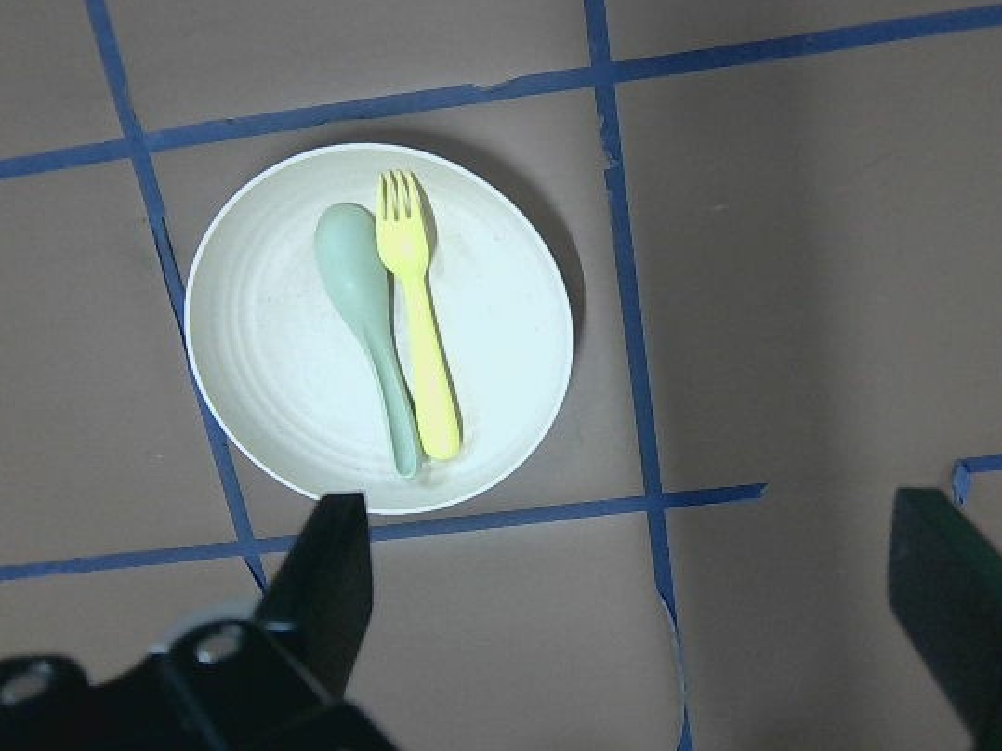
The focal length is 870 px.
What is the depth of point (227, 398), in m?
0.454
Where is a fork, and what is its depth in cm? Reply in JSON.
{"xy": [404, 244], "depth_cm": 43.1}
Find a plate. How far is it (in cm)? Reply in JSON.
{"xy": [283, 374], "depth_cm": 46.7}
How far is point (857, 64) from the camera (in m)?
0.415
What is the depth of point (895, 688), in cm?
51.9
